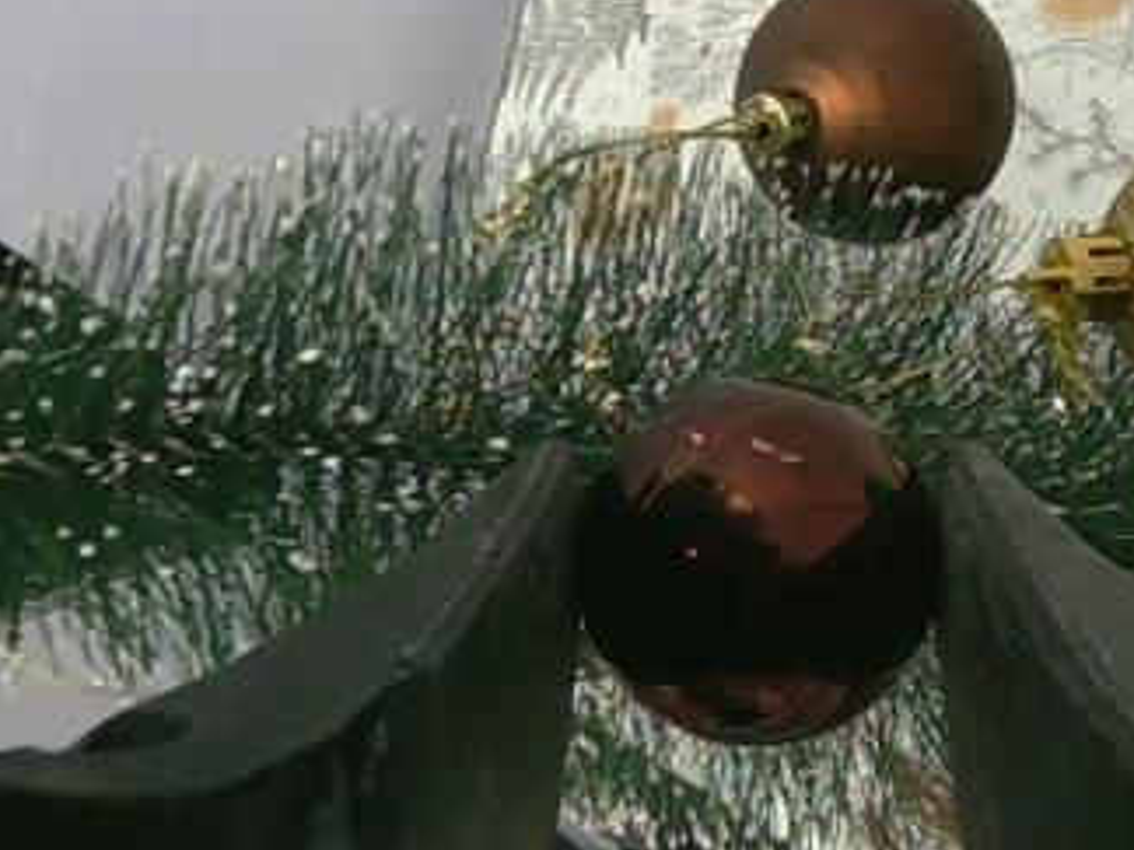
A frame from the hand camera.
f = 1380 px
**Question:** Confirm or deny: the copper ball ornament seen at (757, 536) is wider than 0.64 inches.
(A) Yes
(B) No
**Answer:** A

